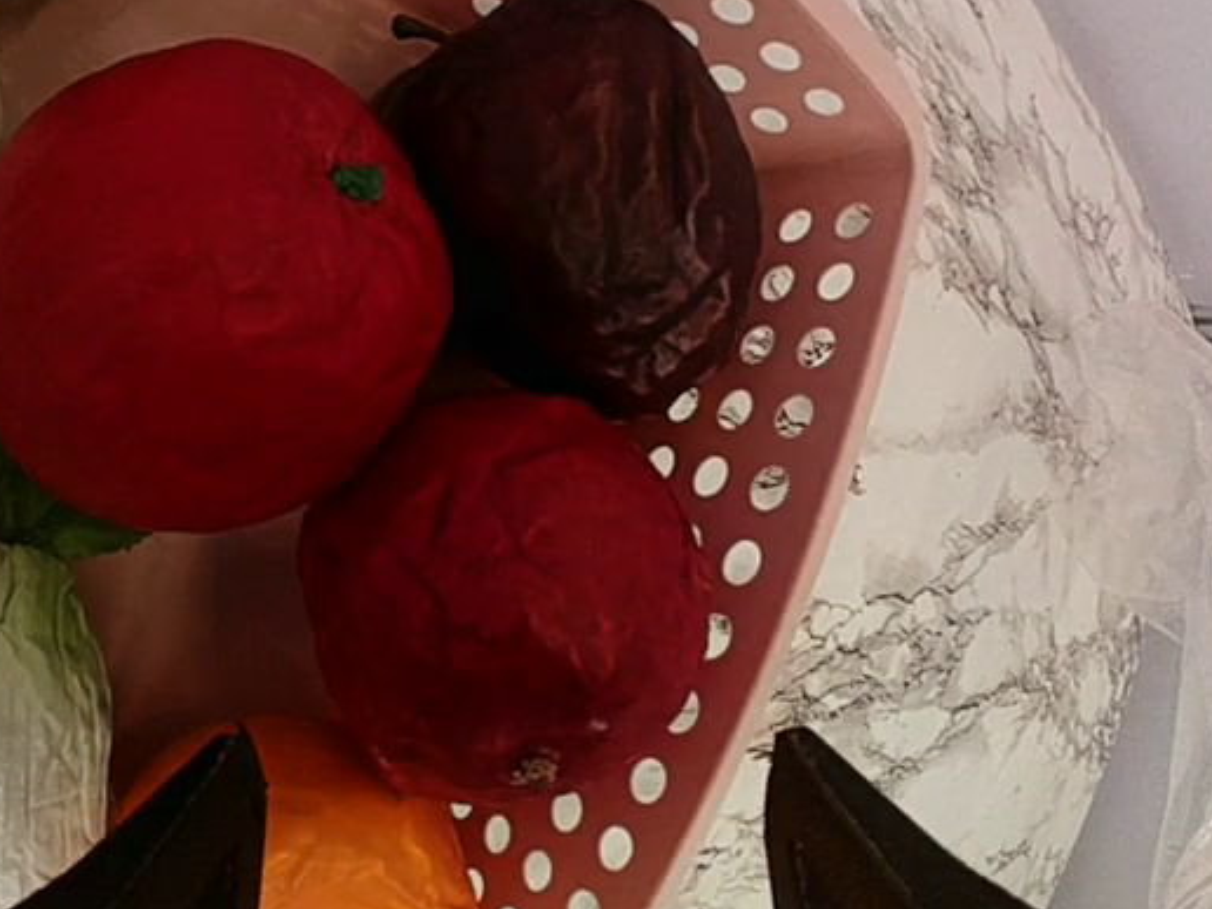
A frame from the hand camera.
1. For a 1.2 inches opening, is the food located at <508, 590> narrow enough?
no
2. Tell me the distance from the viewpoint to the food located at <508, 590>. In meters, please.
about 0.104 meters
